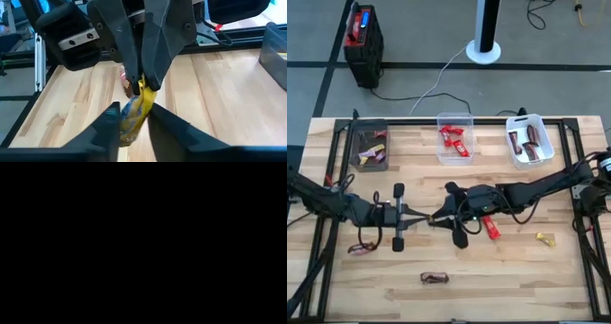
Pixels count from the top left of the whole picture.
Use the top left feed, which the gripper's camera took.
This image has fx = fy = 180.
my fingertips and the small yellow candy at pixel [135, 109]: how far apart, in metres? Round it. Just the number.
0.02
